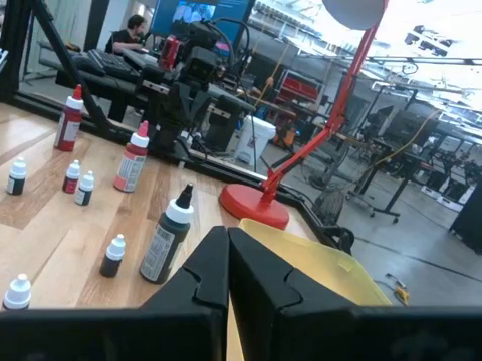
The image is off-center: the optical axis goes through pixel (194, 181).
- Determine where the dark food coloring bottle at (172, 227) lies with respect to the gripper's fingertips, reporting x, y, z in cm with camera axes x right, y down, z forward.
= (-3.3, 2.8, 22.8)
